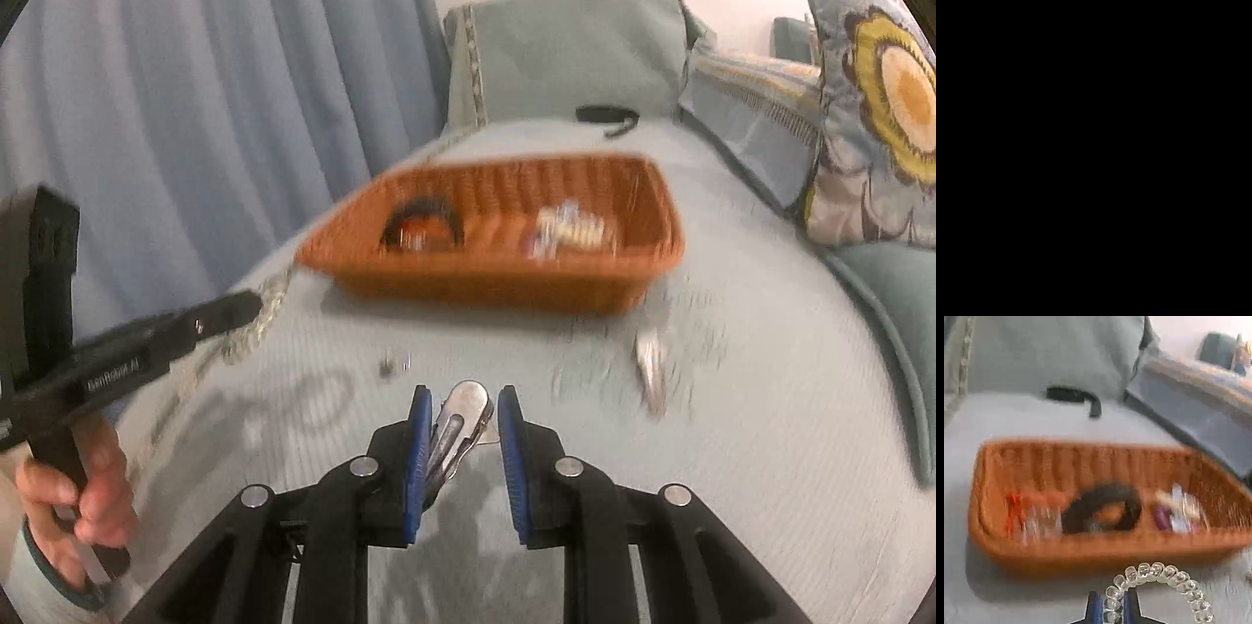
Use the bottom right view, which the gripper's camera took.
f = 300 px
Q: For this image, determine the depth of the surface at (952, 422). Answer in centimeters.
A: Roughly 62.6 centimetres.
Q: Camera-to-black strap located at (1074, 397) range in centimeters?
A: It's 102.6 centimetres away.
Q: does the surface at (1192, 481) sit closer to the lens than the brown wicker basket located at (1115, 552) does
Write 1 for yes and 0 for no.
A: 0
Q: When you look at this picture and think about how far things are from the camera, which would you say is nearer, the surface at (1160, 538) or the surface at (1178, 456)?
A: The closer one is the surface at (1160, 538).
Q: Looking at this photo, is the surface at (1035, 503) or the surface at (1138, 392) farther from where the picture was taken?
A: The surface at (1138, 392) lies farther out.
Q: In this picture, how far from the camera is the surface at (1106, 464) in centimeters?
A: 37.5 centimetres from the camera.
